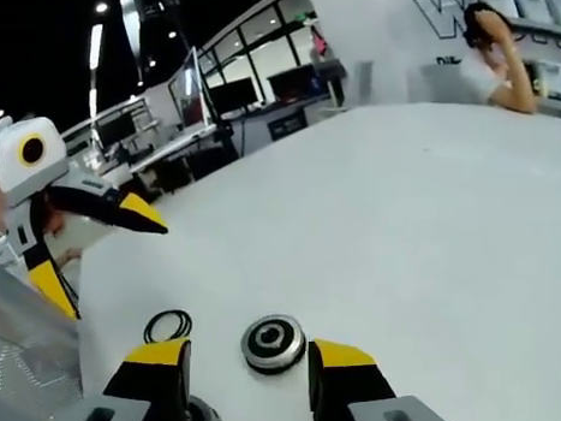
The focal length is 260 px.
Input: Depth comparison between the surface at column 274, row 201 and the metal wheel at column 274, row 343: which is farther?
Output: the surface at column 274, row 201
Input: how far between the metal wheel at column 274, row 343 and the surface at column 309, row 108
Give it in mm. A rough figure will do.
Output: 2348 millimetres
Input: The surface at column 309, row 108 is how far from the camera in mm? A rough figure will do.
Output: 2236 millimetres
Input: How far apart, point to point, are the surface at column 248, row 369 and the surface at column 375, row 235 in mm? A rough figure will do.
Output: 174 millimetres
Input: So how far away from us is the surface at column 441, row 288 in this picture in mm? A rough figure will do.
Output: 163 millimetres
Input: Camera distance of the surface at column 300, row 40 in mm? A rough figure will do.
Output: 2975 millimetres
